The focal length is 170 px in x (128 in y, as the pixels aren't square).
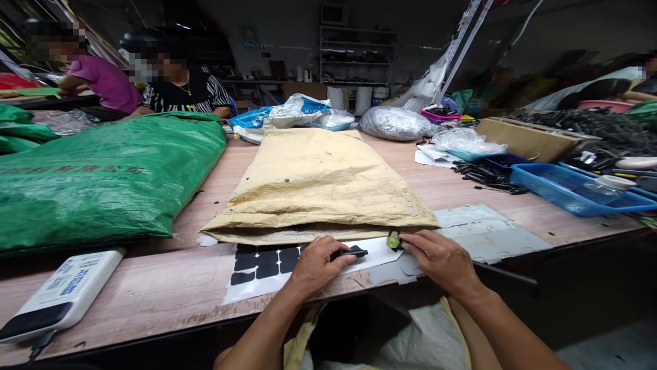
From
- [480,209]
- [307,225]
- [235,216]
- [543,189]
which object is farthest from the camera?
[543,189]

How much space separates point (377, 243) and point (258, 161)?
47.5cm

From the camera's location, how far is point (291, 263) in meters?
0.34

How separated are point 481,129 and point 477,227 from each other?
71.5 centimetres

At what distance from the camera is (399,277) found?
0.32 meters

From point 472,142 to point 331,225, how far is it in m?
0.75

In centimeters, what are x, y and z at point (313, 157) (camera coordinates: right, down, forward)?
(-5.0, -12.2, 55.7)

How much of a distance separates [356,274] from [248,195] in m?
0.35

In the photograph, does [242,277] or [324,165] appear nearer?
[242,277]

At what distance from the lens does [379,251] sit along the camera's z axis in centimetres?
35.9

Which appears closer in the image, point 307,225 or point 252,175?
point 307,225

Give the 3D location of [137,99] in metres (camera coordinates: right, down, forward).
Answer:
(-1.839, -1.084, 1.658)

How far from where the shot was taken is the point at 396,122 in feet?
2.84

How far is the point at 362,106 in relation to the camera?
3623 mm

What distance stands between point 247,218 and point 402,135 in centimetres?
88.5

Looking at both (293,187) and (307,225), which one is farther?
(293,187)

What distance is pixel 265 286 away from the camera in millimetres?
305

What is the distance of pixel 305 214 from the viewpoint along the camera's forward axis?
39.8cm

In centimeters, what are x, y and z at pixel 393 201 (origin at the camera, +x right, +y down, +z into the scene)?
(17.2, 5.7, 44.4)

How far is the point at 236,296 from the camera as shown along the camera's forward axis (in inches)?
11.48

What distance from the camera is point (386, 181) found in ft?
1.60

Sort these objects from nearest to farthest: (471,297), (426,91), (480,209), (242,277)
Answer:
(471,297), (242,277), (480,209), (426,91)

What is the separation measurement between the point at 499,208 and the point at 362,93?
4056 mm
